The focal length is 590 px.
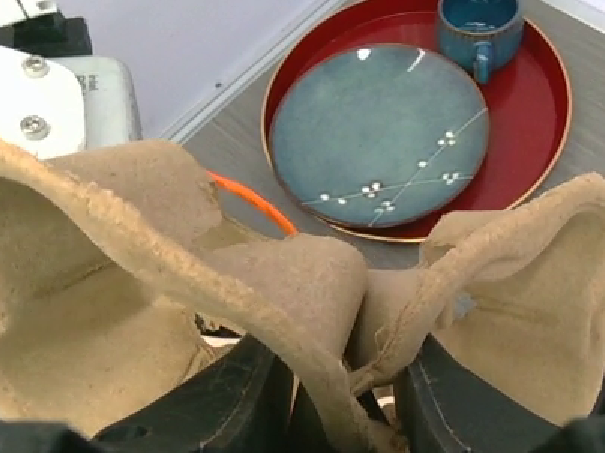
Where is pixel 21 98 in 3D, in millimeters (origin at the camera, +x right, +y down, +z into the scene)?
(-65, -30, 143)

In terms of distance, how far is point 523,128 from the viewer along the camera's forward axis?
55.6 cm

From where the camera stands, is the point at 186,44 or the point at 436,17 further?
the point at 186,44

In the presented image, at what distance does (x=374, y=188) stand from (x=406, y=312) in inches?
17.51

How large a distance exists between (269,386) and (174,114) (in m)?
0.648

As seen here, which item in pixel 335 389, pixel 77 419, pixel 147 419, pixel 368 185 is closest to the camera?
pixel 147 419

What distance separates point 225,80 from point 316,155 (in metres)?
0.196

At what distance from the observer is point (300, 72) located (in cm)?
64.3

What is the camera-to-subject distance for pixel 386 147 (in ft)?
1.873

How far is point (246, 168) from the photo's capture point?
0.616 meters

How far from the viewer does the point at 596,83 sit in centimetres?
56.6

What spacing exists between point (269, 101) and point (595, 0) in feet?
1.183

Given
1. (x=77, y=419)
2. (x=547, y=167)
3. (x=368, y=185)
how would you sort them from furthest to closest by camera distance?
1. (x=368, y=185)
2. (x=547, y=167)
3. (x=77, y=419)

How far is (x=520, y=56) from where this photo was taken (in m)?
0.594

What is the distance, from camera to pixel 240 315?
0.099 metres

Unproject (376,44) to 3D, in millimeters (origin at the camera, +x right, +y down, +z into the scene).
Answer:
(76, -187, 610)

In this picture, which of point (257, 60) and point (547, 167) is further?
point (257, 60)

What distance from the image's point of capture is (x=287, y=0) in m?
0.719

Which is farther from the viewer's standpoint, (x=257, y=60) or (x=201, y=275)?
(x=257, y=60)

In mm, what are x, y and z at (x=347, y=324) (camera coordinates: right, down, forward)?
(9, 20, 121)

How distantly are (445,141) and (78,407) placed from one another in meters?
0.470

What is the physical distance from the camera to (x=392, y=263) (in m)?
0.530

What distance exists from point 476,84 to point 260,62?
0.260 metres
